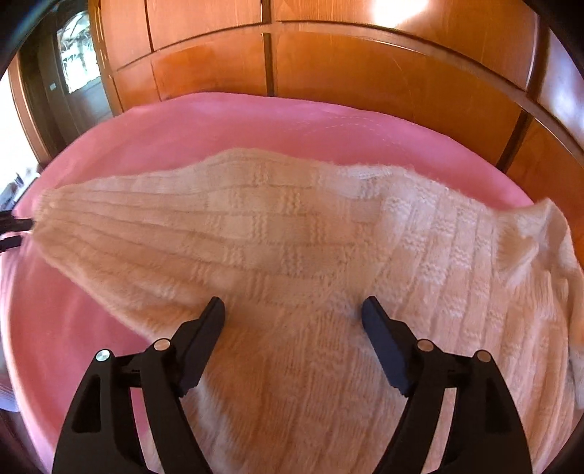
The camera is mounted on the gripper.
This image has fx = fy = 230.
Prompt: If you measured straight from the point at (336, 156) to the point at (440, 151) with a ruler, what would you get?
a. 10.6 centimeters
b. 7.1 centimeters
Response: a. 10.6 centimeters

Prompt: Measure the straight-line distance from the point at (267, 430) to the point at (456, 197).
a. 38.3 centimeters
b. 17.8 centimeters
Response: b. 17.8 centimeters

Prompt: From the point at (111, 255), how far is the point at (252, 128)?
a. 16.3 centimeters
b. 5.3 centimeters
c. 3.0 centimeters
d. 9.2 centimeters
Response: a. 16.3 centimeters

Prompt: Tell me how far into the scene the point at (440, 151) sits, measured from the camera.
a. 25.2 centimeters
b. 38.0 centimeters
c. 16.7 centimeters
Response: c. 16.7 centimeters

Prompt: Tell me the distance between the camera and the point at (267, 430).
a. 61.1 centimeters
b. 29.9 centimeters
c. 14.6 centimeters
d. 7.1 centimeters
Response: d. 7.1 centimeters

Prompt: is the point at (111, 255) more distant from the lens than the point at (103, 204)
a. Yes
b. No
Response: b. No

